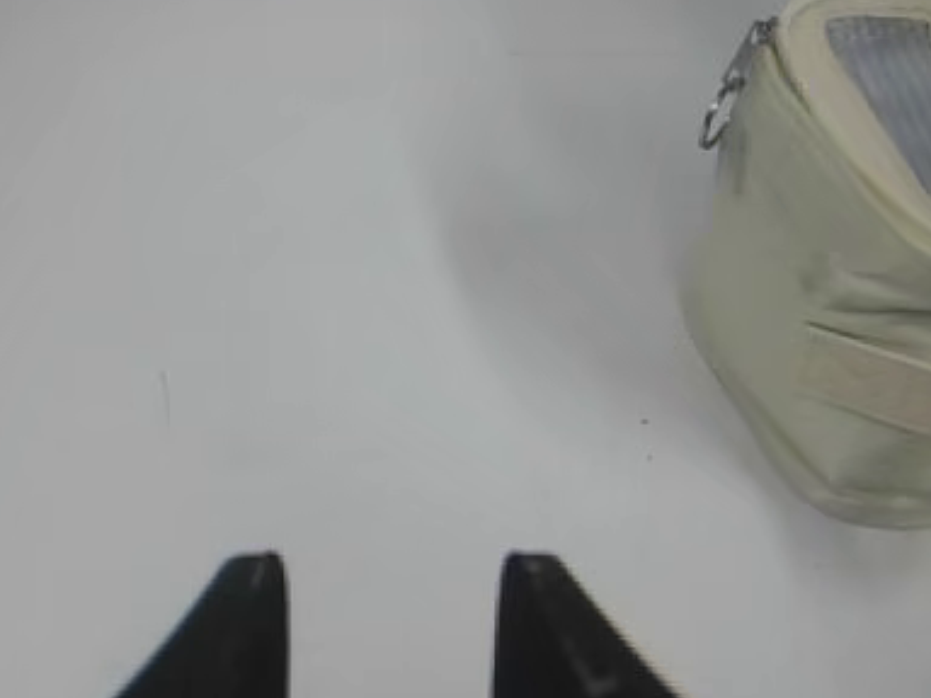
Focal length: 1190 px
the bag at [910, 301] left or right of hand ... Right.
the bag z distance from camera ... 37.6 cm.
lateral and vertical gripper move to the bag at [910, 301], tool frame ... Right: 16.7 cm; down: 5.7 cm.
